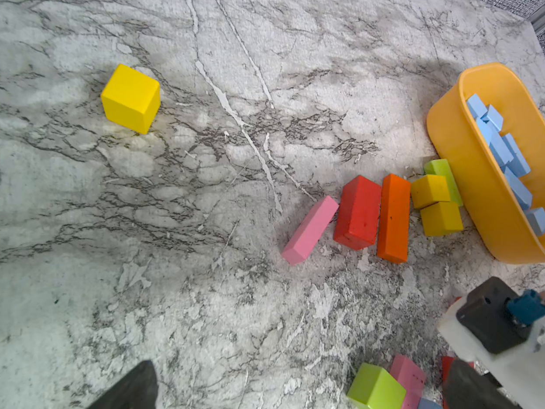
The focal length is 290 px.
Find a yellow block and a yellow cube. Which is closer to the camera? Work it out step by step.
Yellow block: at (440, 216), depth ≈ 31.5 cm
Yellow cube: at (131, 91), depth ≈ 20.9 cm
Compare the depths: 20.9 < 31.5
Answer: yellow cube
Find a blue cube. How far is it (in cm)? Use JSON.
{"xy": [541, 223], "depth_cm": 38.3}
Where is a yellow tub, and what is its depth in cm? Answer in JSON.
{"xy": [498, 216], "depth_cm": 33.6}
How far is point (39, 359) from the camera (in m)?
0.172
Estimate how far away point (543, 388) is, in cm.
18.1
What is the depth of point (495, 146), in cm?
38.9
